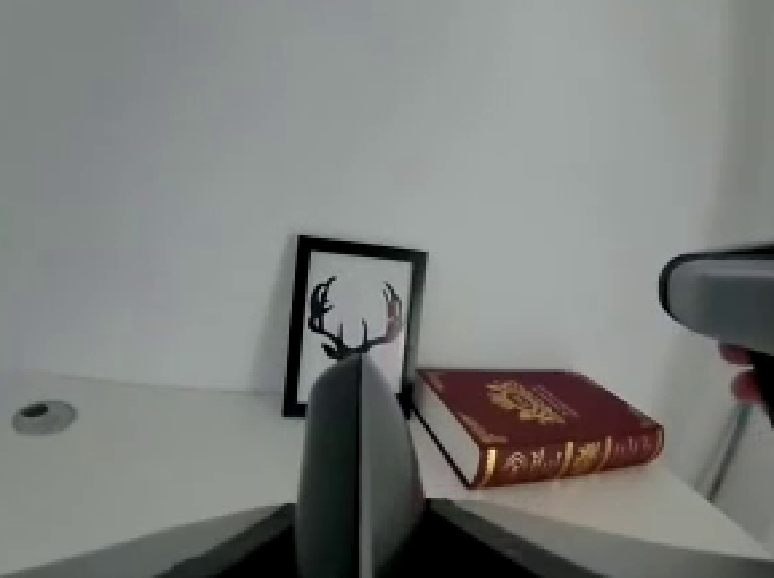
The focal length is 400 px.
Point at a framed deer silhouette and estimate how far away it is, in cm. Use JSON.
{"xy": [354, 293], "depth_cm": 45.4}
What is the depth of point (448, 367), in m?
0.518
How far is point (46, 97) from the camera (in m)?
0.349
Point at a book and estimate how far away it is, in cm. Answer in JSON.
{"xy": [502, 426], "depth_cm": 38.1}
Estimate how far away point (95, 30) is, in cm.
34.1
